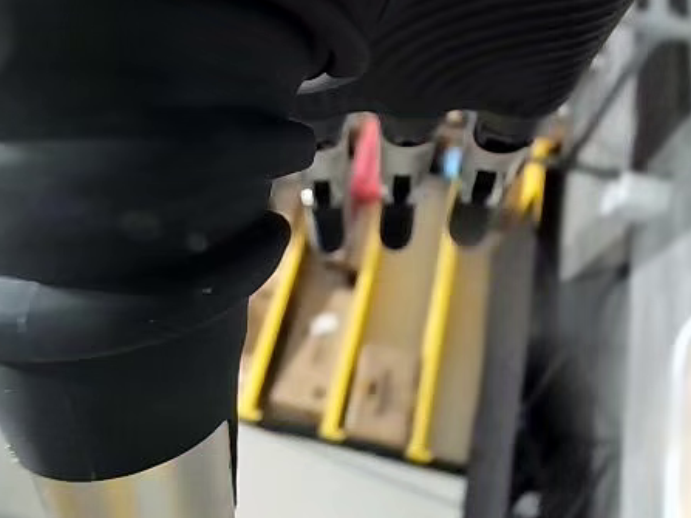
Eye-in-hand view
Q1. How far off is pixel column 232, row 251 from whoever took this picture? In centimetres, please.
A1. Somewhere near 6.6 centimeters.

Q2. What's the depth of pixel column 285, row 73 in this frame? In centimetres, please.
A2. About 5.8 centimeters.

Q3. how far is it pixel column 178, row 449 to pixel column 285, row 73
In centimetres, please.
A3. Close to 6.1 centimeters.

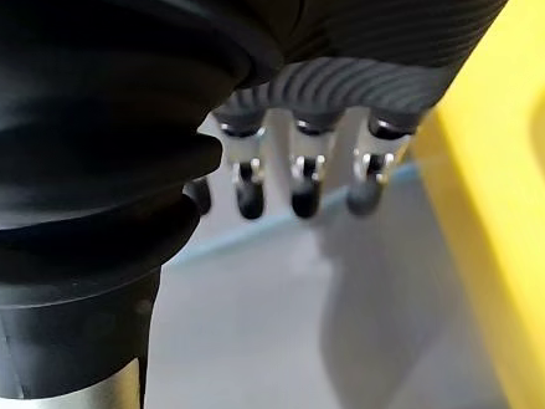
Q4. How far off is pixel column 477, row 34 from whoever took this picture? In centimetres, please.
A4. Somewhere near 9.1 centimeters.

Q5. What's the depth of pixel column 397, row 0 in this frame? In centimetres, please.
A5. About 7.6 centimeters.

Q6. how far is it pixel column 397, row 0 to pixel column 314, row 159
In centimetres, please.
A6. Close to 10.2 centimeters.

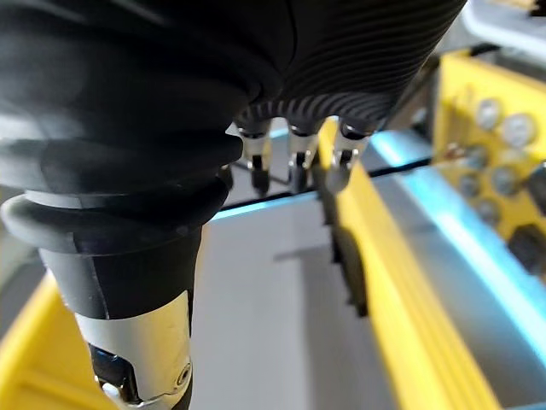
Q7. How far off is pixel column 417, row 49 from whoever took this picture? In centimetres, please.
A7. Somewhere near 7.8 centimeters.

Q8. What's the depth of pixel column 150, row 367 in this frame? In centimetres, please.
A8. About 9.4 centimeters.

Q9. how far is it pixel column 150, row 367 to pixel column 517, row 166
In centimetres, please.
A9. Close to 92.3 centimeters.

